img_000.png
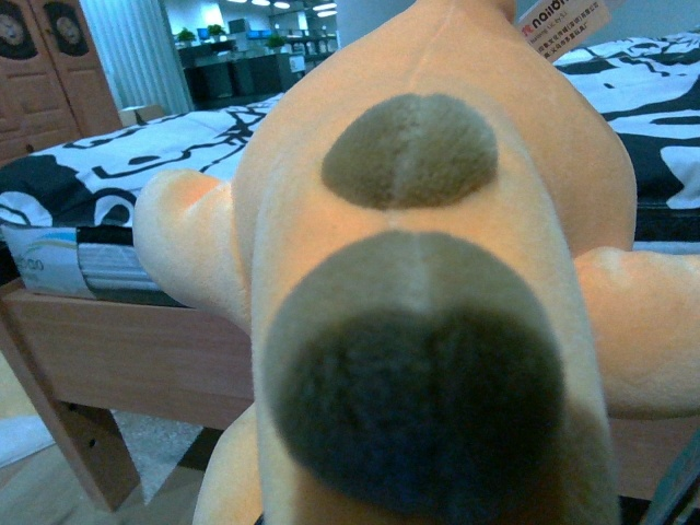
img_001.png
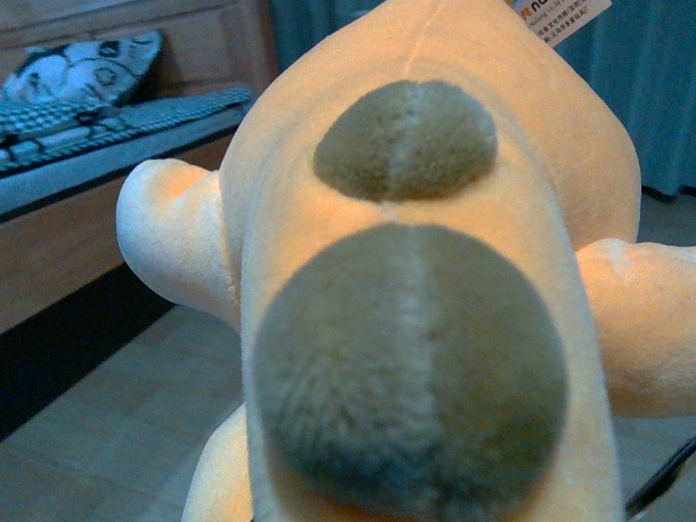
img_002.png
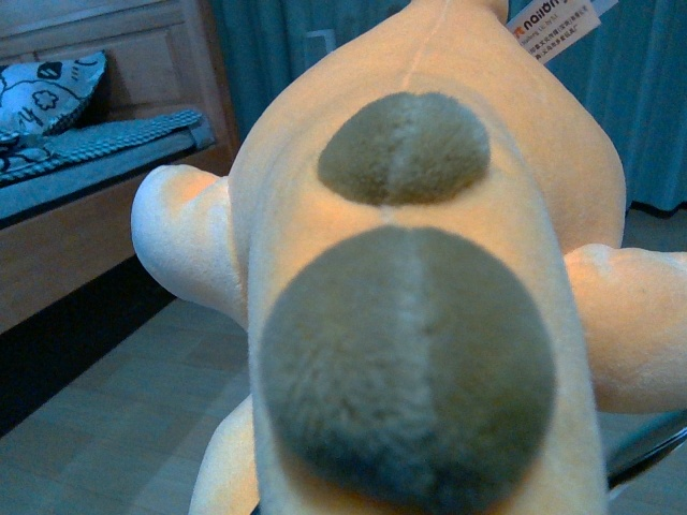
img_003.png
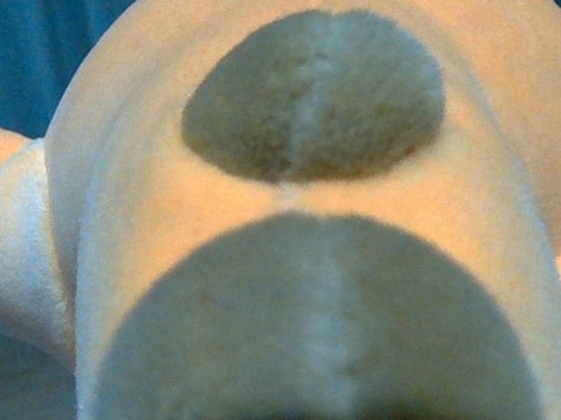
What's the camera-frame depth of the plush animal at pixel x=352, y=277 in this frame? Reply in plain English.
I'd say 5.9 cm.
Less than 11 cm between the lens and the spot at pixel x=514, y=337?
Yes
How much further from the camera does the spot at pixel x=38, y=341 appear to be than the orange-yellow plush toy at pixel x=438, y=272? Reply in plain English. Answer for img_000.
46.0 cm more distance.
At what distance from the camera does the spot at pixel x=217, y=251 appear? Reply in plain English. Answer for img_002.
About 11.4 cm from the camera.
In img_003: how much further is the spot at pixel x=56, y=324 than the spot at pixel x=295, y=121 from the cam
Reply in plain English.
Depth difference is 4.5 cm.
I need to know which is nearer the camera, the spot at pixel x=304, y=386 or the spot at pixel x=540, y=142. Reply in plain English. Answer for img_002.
It looks like the spot at pixel x=304, y=386 is nearer.
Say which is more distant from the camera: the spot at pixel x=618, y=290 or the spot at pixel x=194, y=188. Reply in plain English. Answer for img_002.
Looks like the spot at pixel x=194, y=188.
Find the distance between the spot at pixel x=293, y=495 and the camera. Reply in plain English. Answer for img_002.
Depth: 6.1 cm.
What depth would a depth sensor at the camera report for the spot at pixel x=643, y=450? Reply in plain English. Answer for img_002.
The spot at pixel x=643, y=450 sits about 13.0 cm away.
